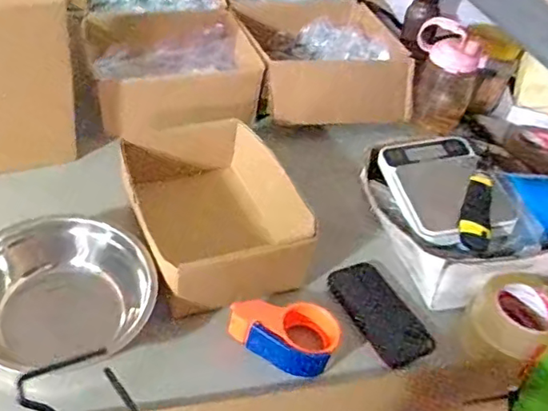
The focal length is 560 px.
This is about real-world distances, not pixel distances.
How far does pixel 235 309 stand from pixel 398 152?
16.18 inches

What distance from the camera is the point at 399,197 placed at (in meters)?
0.930

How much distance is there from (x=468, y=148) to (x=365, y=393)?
46.3 cm

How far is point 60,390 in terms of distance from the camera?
2.267 feet

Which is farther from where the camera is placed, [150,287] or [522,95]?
[522,95]

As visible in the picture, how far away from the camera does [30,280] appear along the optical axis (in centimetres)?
73.3

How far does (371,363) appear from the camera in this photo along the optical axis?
2.608 feet

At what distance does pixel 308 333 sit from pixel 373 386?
11.4cm

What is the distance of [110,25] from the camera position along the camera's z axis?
1.164 metres

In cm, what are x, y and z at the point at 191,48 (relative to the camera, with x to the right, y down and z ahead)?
(-18.4, -34.8, 123.9)

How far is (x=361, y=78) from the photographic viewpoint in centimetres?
118.3

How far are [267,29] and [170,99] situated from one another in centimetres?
42.9

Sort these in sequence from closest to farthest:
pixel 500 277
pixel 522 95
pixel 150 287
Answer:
pixel 150 287 < pixel 500 277 < pixel 522 95

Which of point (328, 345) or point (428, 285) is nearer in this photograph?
point (328, 345)

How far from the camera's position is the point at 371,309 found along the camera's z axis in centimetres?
83.6

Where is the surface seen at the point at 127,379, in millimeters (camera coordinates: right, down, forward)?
(-224, 266, 840)

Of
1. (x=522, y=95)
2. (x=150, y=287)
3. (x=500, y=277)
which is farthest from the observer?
(x=522, y=95)

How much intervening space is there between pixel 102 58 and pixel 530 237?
33.72 inches

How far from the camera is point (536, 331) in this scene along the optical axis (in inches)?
32.34

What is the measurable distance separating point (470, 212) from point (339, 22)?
0.653 meters

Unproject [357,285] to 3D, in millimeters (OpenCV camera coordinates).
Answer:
(119, 118, 861)

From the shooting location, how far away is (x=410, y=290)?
0.864m

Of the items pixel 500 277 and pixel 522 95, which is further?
pixel 522 95
